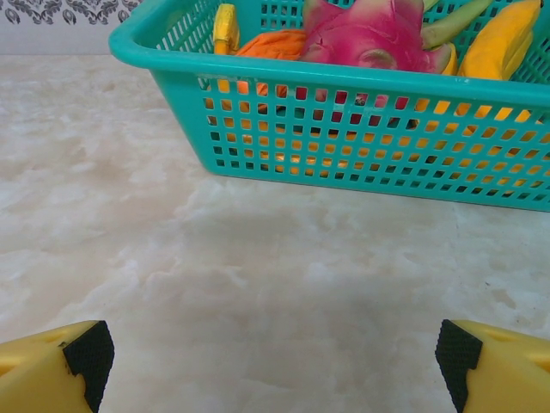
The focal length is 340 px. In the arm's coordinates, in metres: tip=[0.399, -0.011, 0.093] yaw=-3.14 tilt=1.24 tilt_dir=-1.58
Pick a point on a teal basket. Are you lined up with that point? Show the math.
Teal basket: at (270, 129)
Where the gripper would land, going straight down: below the picture
Offset right in the picture ≈ -0.003 m
Offset up in the picture ≈ 0.139 m
Picture right, in the arm's axes = (cos(yaw), sin(yaw)) = (cos(-3.14), sin(-3.14)) = (-1.000, -0.002)
Picture up, in the arm's axes = (-sin(yaw), cos(yaw)) = (0.002, -1.000)
Move = offset right · picture right + offset up · picture up = -0.003 · (-1.000, -0.002) + 0.139 · (0.002, -1.000) = (0.003, -0.139) m
Goal = tip + move = (0.399, -0.011) + (0.003, -0.139) = (0.402, -0.150) m
Length of the move = √(0.003² + (-0.139)²) = 0.139 m
Lined up (within 0.02 m)? 0.139 ≥ 0.02, so no
